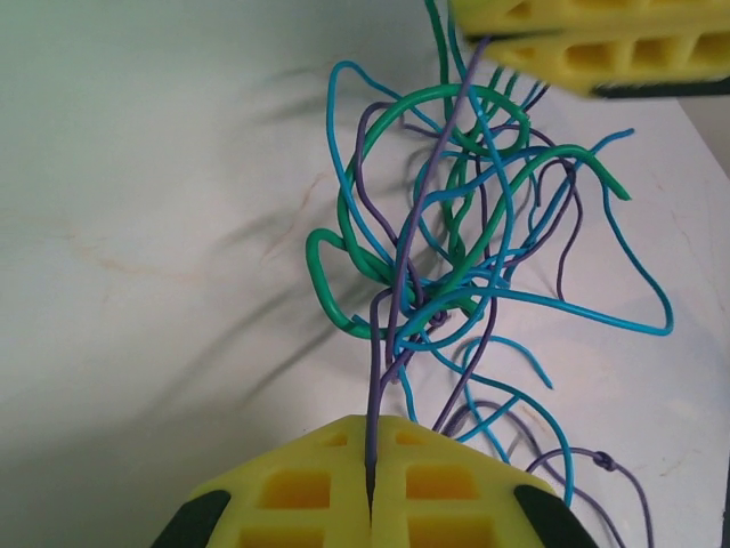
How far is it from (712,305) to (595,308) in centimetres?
15.0

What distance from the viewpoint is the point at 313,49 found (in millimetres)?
160

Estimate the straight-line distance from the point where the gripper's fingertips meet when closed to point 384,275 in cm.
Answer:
4.3

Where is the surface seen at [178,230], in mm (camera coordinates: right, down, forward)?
(-46, -11, 110)

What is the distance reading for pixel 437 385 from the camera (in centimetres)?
13.9

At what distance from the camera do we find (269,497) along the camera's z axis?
6.5cm

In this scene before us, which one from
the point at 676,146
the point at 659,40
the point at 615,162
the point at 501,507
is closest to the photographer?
the point at 501,507

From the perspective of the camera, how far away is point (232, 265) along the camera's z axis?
0.114 metres

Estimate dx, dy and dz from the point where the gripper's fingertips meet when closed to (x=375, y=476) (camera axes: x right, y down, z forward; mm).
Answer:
(0, -4, -26)

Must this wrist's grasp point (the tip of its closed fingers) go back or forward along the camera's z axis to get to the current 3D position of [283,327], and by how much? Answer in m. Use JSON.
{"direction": "forward", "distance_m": 0.023}

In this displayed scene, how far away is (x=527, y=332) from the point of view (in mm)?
173

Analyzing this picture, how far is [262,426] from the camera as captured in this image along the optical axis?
0.105m

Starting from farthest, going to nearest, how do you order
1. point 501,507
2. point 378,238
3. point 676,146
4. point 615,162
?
point 676,146 > point 615,162 > point 378,238 > point 501,507

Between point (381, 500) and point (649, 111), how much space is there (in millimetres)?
417

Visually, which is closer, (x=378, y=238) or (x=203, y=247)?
(x=203, y=247)

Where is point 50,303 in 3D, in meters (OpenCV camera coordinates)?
(-0.064, 0.006, 0.090)

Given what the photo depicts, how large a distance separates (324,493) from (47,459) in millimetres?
52

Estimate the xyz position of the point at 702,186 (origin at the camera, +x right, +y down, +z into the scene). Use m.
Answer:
(0.286, -0.074, 0.378)

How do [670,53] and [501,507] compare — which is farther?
[670,53]

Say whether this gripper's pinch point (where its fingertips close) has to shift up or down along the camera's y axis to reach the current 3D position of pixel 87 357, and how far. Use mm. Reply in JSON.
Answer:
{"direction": "up", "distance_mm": 18}

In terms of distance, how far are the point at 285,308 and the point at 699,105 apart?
0.556 m

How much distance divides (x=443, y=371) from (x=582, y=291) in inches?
4.05

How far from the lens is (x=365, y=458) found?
0.073 meters

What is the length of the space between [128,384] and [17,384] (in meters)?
0.018

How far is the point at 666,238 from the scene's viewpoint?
0.954 feet

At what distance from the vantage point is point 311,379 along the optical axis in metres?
0.116

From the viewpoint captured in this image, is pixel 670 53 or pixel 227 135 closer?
pixel 670 53
